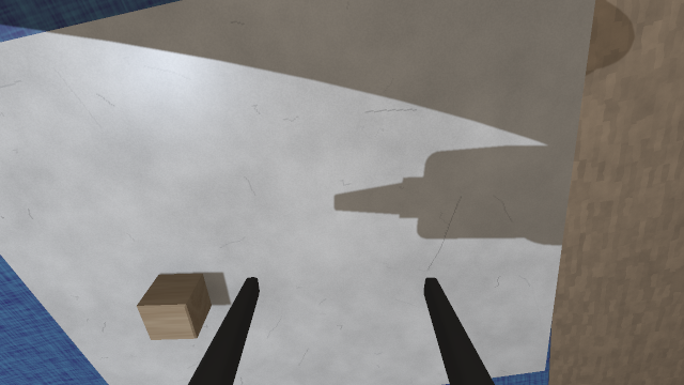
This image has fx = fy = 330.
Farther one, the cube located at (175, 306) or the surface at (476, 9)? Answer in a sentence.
Of the cube located at (175, 306) and the surface at (476, 9), the more remote from the camera is the cube located at (175, 306).
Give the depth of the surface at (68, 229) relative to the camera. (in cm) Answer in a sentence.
Measured from the camera, the surface at (68, 229) is 19.3cm away.
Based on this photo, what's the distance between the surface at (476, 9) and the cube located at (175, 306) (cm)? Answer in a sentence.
From the surface at (476, 9) to the cube located at (175, 306) it is 21.4cm.
